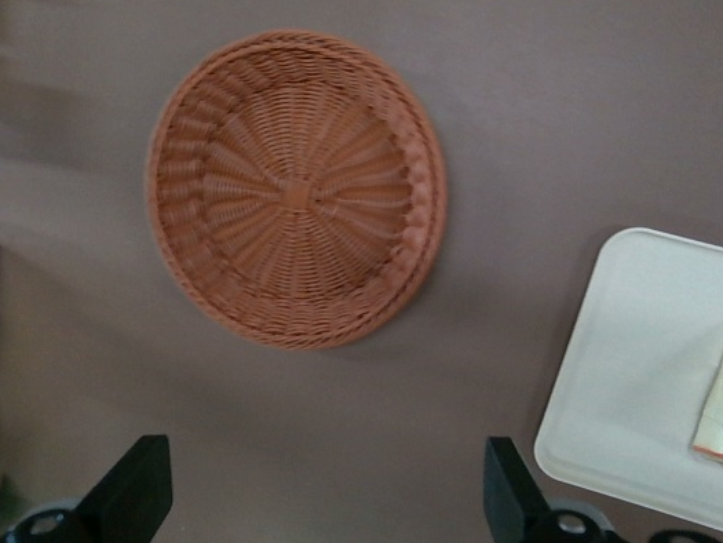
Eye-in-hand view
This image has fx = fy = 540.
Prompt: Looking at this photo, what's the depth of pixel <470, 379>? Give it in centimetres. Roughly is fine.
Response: 55 centimeters

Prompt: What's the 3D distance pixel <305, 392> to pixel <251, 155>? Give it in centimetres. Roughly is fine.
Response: 26 centimeters

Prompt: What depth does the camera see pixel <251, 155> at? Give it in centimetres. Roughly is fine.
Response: 54 centimeters

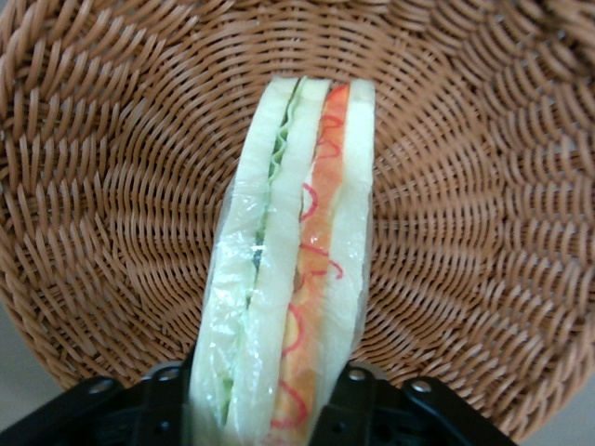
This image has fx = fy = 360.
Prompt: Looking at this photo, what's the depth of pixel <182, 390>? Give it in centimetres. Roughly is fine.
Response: 11 centimeters

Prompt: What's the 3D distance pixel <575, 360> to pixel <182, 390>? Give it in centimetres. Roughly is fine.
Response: 17 centimeters

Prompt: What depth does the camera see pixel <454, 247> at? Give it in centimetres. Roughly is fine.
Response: 19 centimeters

